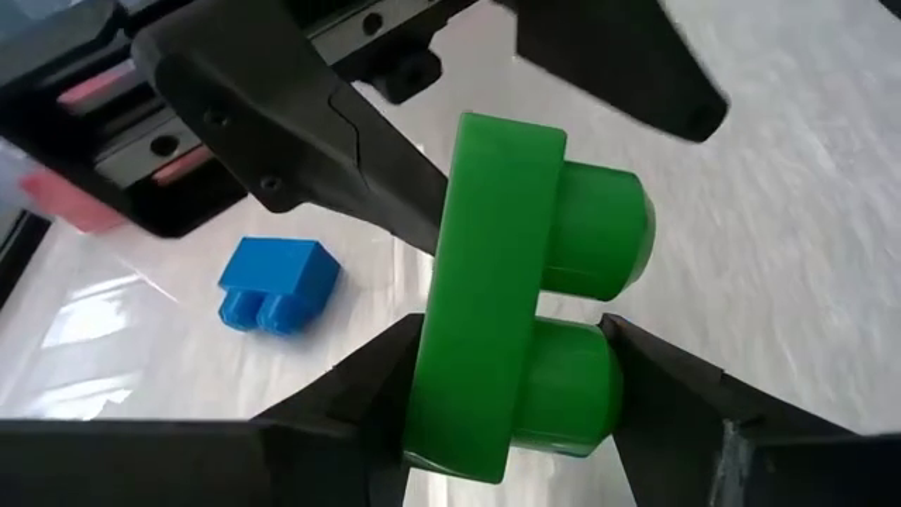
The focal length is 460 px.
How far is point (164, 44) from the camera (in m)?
0.083
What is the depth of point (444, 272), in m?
0.078
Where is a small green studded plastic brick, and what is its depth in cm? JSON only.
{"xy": [549, 217], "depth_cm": 7.7}
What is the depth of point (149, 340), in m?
0.325
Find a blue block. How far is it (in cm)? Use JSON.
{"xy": [279, 275], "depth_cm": 27.5}
